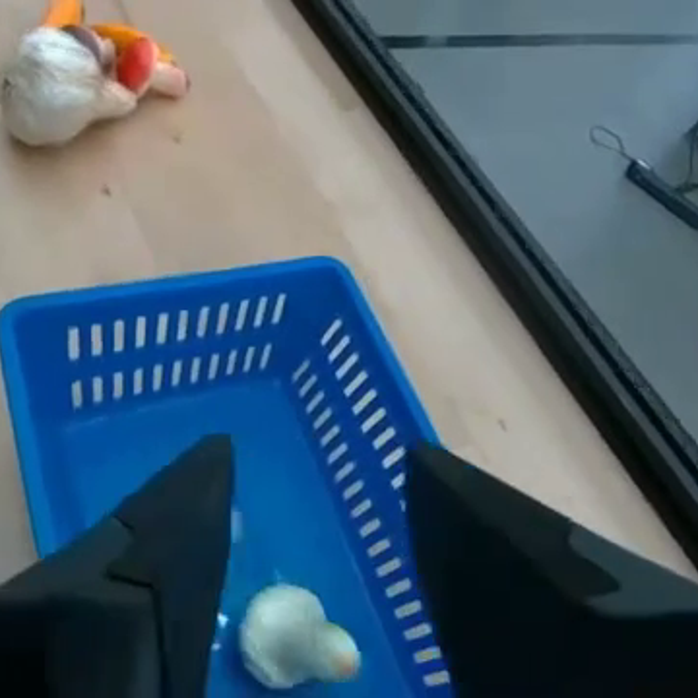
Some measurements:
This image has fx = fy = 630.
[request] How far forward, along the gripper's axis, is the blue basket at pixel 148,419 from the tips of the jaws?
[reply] 10.7 cm
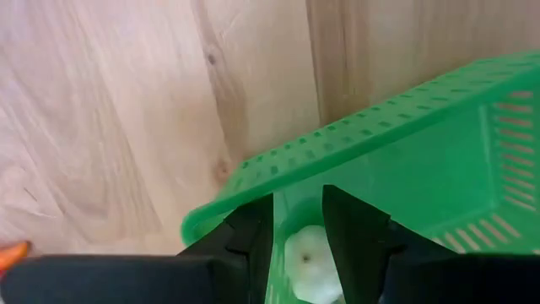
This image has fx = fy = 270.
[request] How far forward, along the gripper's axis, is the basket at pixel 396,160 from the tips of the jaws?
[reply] 3.9 cm
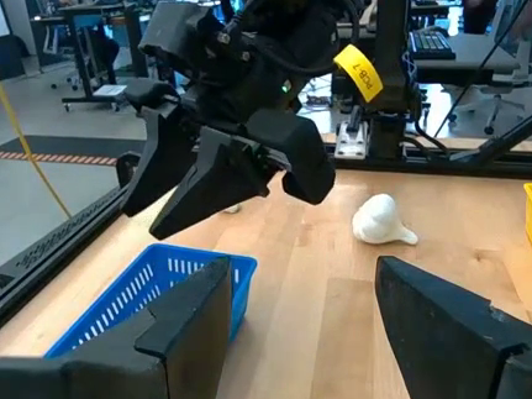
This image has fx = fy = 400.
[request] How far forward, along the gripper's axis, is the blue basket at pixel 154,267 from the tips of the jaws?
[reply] 25.2 cm
